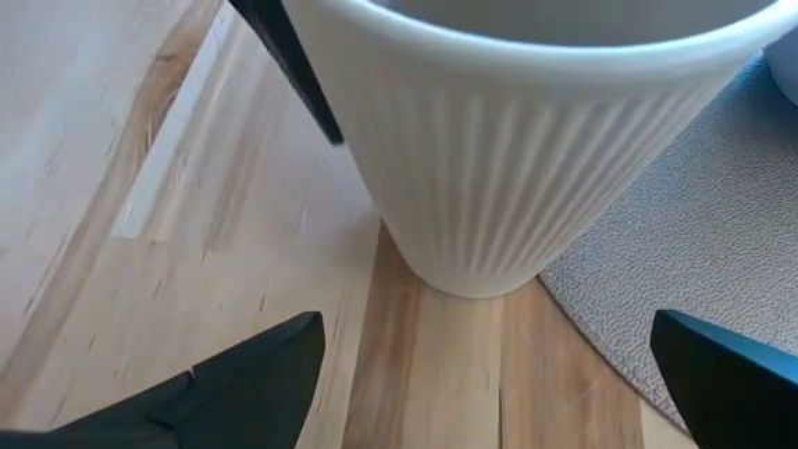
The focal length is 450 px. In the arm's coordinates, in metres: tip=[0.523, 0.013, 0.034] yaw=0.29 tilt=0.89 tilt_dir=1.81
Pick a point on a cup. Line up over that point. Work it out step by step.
Cup: pixel (535, 132)
Where the gripper would land: (497, 327)
Error right in the image ≈ -0.004 m
Error up in the image ≈ 0.004 m
Image right, in the arm's axes = (cos(yaw), sin(yaw)) = (cos(0.29), sin(0.29)) = (0.958, 0.286)
Image up, in the arm's axes = (-sin(yaw), cos(yaw)) = (-0.286, 0.958)
Move = error right × image right + error up × image up = -0.004 × (0.958, 0.286) + 0.004 × (-0.286, 0.958) = (-0.005, 0.003) m
Goal = tip + move = (0.523, 0.013) + (-0.005, 0.003) = (0.518, 0.016) m
Length of the move = √((-0.005)² + 0.003²) = 0.006 m
Lined up before moving (within 0.02 m)? 0.006 < 0.02, so yes
